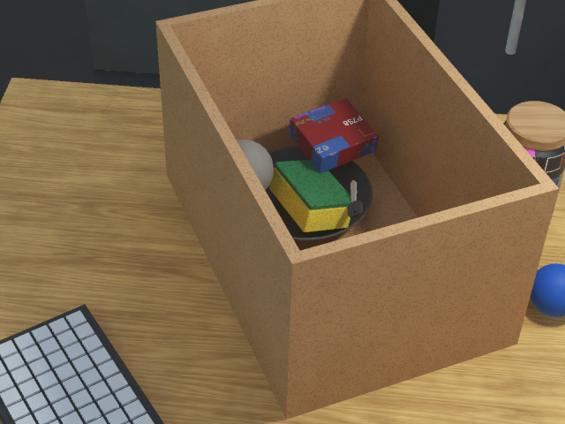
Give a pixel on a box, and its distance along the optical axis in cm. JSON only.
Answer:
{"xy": [333, 135], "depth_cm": 122.9}

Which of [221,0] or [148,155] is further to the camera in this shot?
[221,0]

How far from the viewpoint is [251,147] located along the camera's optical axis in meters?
1.20

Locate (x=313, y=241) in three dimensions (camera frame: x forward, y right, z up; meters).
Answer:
(1.225, 0.035, -0.033)

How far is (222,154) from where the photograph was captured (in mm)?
1029

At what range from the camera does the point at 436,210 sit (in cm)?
120.3

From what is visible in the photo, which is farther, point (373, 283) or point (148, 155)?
point (148, 155)

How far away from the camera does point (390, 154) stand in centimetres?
128.4

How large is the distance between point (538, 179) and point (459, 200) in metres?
0.17

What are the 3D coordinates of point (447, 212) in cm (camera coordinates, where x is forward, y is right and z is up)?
(94.9, 14.4, 0.0)

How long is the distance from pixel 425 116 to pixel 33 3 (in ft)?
6.95

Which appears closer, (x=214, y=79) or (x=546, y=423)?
(x=546, y=423)

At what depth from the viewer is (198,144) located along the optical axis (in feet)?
3.64

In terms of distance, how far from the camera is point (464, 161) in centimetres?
110.8

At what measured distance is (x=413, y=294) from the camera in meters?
1.00

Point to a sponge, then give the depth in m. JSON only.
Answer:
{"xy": [311, 196], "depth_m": 1.180}

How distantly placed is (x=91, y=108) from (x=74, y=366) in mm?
430

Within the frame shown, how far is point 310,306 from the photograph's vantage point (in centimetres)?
94.9

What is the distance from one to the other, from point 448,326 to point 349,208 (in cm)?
19.4
